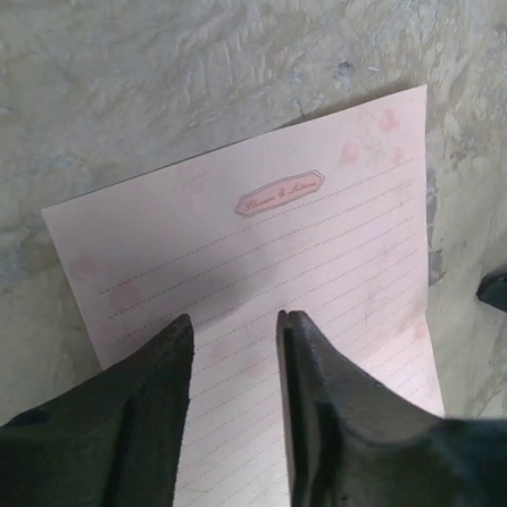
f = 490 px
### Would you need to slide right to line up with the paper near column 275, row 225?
yes

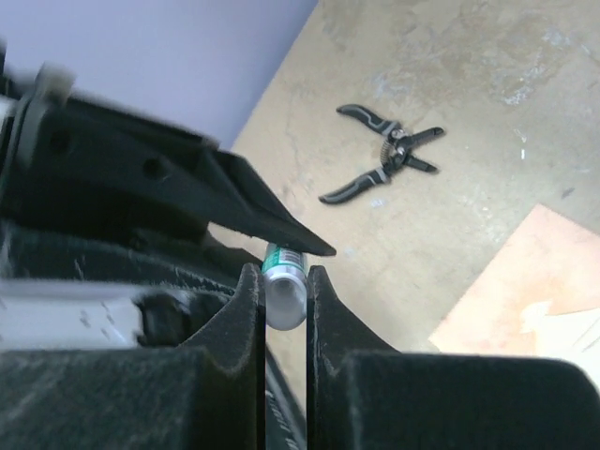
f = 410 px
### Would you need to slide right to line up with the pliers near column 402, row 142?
yes

